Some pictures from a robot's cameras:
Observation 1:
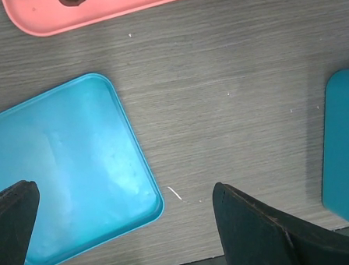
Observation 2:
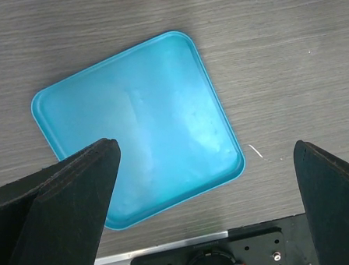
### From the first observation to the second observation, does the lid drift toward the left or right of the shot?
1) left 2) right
2

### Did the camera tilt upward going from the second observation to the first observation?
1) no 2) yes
2

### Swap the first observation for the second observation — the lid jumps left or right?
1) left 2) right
2

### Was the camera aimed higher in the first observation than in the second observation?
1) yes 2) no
1

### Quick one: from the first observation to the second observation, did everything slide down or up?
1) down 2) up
2

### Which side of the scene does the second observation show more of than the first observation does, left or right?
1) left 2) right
1

